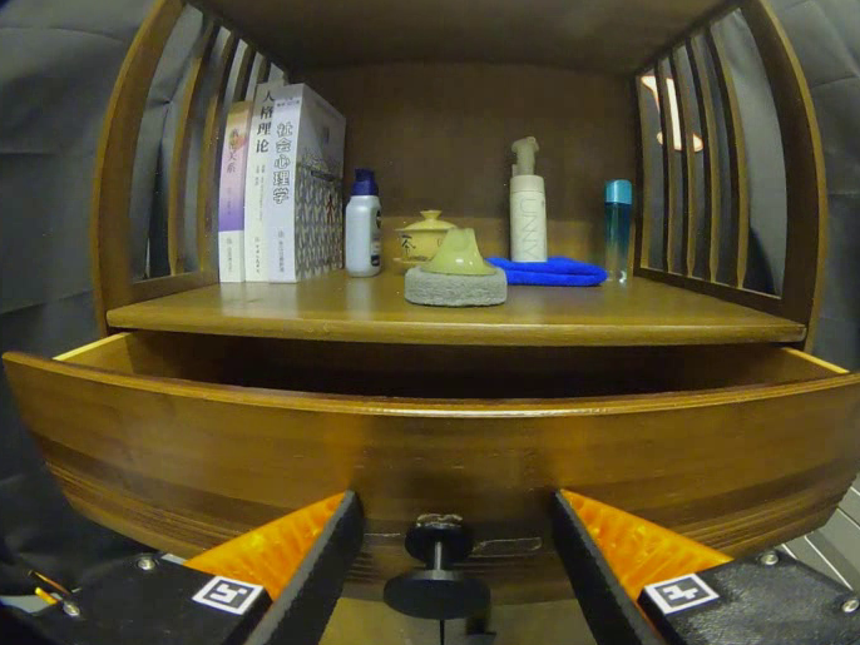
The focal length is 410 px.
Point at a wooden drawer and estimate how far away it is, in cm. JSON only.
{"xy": [201, 431], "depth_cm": 13.4}
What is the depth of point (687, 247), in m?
0.402
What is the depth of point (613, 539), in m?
0.102
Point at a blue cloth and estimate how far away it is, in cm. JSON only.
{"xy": [558, 272], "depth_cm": 41.1}
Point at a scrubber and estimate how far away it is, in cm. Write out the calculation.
Position in the image: (458, 281)
Endpoints: (413, 267), (495, 267)
Size in pixels = 495 - 413 = 82 px
Physical size: about 6.1 cm
Depth = focal length * physical size / size in pixels = 410 * 6.1 / 82 = 30.5 cm
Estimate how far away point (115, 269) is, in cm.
23.7
